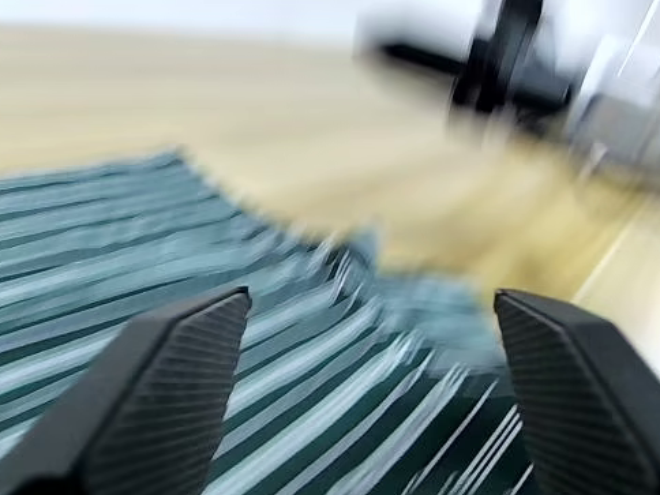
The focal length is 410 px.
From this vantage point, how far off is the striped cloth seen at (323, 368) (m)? 0.236 m
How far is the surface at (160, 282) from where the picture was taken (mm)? 272 mm
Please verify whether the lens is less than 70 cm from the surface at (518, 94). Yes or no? yes
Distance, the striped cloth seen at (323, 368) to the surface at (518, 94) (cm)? 21.6 cm
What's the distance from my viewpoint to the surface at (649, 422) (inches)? 2.0 in
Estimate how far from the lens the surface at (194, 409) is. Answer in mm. 75 mm
